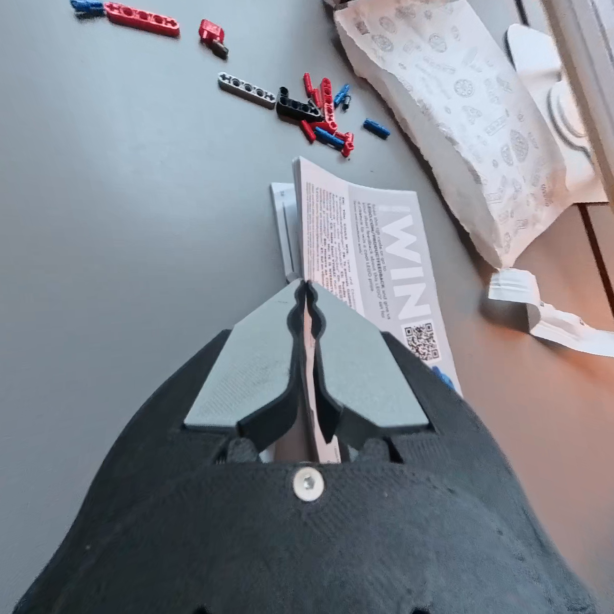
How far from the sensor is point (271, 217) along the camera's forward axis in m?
0.173

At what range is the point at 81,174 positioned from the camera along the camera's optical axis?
138mm

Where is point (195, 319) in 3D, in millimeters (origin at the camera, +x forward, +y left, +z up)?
(148, 64, -7)

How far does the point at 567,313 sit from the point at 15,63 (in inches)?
17.96

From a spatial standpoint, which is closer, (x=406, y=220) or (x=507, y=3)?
(x=406, y=220)

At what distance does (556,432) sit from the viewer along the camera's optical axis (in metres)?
0.244

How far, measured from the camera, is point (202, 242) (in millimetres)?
155

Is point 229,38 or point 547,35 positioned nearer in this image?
point 229,38

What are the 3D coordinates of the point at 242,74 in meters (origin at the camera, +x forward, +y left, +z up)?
(0.180, 0.045, 0.162)

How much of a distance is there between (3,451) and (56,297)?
0.231 ft

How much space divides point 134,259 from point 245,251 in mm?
61

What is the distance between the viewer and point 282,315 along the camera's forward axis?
10.4 centimetres

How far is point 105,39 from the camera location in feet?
0.496

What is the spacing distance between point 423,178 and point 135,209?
22.4 cm

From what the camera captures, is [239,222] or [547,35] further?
[547,35]

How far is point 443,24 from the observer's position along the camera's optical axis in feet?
0.773

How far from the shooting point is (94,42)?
149 millimetres

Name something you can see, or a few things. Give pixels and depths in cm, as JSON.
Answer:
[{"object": "torn white paper bag", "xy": [448, 116], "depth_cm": 21.1}, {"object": "instruction booklet", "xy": [372, 249], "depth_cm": 19.8}, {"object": "small red connector", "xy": [212, 35], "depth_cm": 16.9}, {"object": "single blue pin", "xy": [376, 128], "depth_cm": 21.1}, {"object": "red beam", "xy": [142, 18], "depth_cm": 15.8}, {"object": "light grey beam", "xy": [247, 90], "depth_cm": 17.8}]
